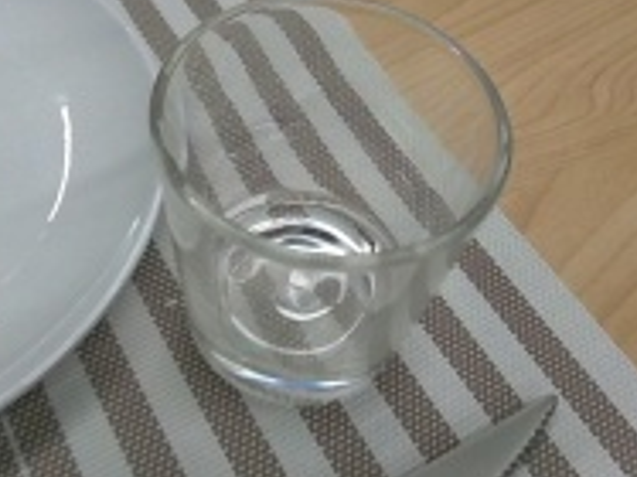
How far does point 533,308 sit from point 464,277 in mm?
22

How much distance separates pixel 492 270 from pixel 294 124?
83 mm

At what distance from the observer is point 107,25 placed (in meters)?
0.248

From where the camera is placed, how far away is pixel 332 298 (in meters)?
0.147

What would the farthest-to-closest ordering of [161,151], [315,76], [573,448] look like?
[573,448] → [315,76] → [161,151]

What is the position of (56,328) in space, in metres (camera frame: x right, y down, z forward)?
(-0.068, 0.023, 0.191)

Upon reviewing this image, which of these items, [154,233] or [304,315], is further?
[154,233]

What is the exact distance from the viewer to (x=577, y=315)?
9.05 inches

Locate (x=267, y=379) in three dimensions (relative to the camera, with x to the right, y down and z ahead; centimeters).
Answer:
(-1.3, 3.5, 18.7)

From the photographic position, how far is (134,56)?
0.242 meters

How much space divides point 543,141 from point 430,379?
105 millimetres

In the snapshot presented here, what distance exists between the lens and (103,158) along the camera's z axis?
231mm

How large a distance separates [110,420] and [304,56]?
4.22 inches

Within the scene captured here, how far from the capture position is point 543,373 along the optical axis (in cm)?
21.8

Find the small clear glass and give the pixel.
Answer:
(325, 199)

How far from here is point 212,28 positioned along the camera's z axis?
0.160 meters

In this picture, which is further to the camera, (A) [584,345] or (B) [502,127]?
(A) [584,345]

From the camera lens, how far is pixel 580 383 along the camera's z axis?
8.56 inches
